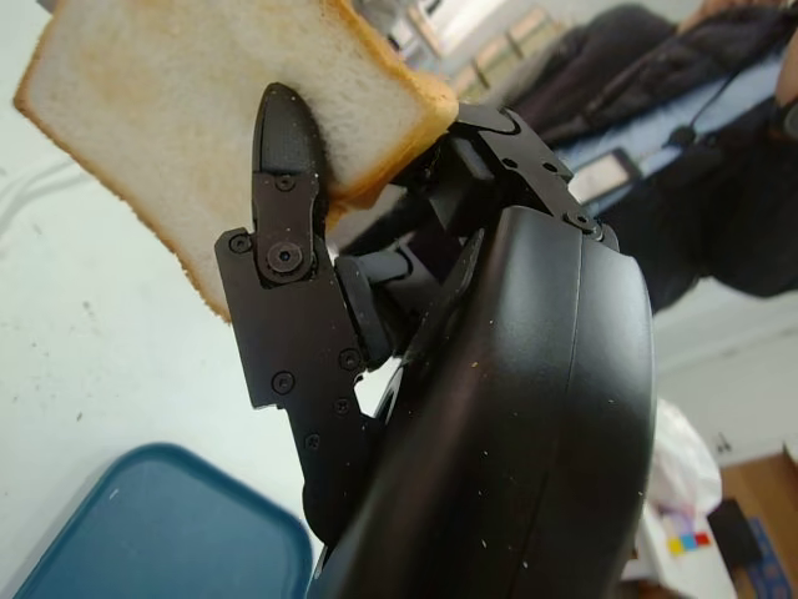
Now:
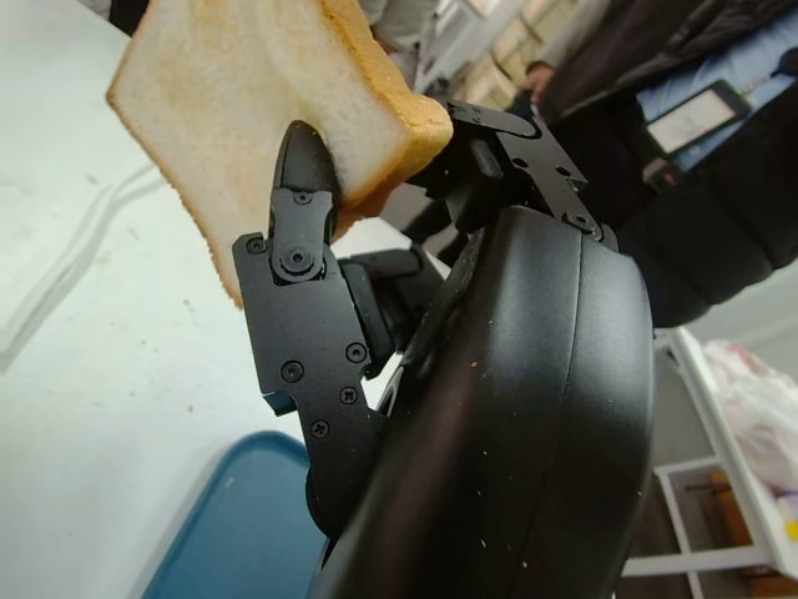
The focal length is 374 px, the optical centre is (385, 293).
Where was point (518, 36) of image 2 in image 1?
[469, 80]
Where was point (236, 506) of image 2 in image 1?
[119, 517]
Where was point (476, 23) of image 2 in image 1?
[433, 61]
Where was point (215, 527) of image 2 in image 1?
[94, 538]
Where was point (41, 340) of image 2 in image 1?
out of view
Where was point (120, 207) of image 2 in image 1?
[25, 202]
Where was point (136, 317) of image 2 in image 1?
[29, 318]
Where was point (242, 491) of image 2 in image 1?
[128, 502]
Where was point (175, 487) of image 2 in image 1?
[54, 496]
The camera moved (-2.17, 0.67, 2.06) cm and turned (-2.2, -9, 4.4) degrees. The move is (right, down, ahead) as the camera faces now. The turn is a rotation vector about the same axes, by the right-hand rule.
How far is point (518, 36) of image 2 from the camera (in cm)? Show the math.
Match in image 1: (469, 80)
Lens distortion: small
With the camera's turn undone = (469, 80) rotated by (2.2, 9, -4.4) degrees = (518, 41)
Shift in y = 41 - 36 = 5 px, too small to triangulate
Depth by eye ≈ 233.7 cm
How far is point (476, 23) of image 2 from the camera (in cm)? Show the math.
Match in image 1: (433, 61)
Lens distortion: small
With the camera's turn undone = (433, 61) rotated by (2.2, 9, -4.4) degrees = (477, 28)
Shift in y = 28 - 23 = 5 px, too small to triangulate
Depth by eye ≈ 242.2 cm
